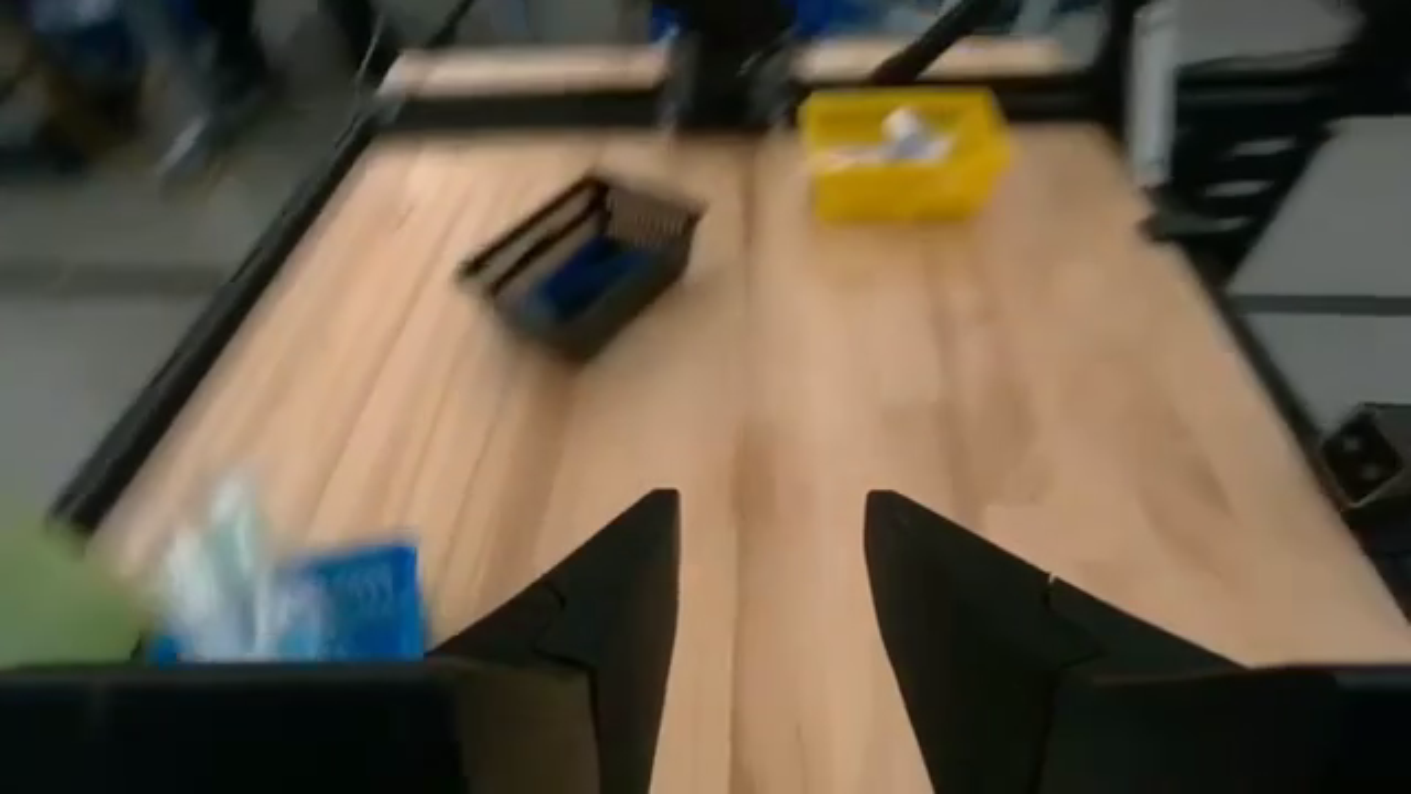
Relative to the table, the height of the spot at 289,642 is 5.2 centimeters.
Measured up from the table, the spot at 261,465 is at 0.0 centimeters.
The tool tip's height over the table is 25.9 centimeters.
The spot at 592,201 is 3.4 centimeters above the table.
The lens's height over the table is 35.4 centimeters.
